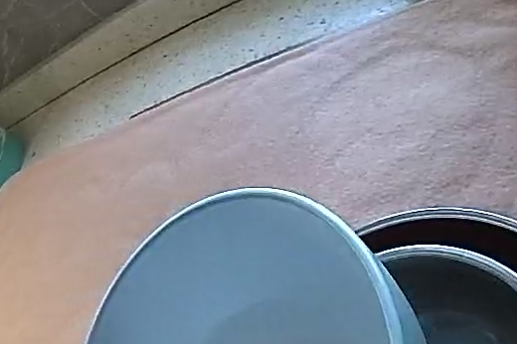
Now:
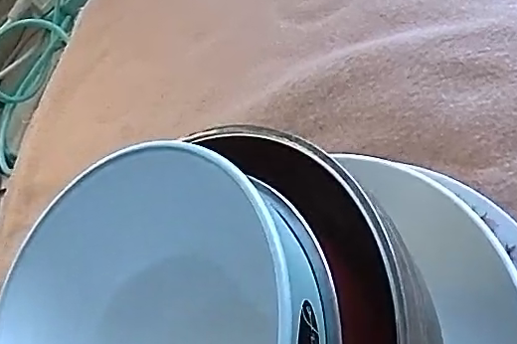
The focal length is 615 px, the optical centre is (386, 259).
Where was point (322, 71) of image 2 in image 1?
hidden
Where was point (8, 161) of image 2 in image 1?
out of view
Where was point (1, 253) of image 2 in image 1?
out of view
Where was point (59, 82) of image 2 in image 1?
out of view
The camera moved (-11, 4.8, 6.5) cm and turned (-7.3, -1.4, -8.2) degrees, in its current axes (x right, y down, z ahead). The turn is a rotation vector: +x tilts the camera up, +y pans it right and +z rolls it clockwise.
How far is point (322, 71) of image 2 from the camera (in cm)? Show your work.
Same point in image 1: hidden, so can't triangulate
Depth ≈ 29.7 cm
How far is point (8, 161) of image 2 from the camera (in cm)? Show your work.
Same point in image 1: out of view, so can't triangulate
Depth ≈ 48.0 cm
